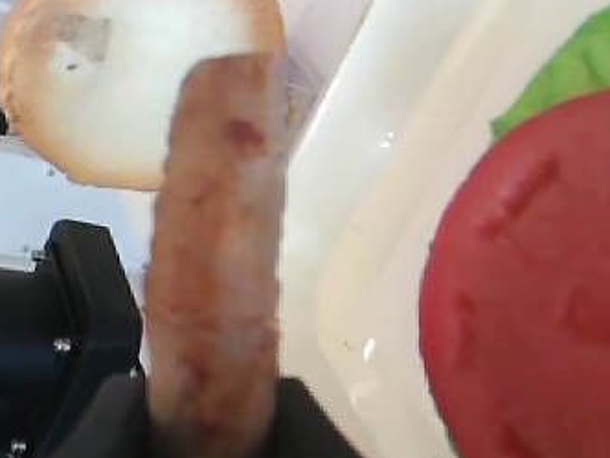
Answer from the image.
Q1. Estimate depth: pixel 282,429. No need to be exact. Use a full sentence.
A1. From the viewpoint of this photo, pixel 282,429 is 10 centimeters away.

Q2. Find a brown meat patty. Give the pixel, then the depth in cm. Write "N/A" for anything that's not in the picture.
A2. 210,262, 10 centimeters

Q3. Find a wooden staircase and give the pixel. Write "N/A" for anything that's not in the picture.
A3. N/A

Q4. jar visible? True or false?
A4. false

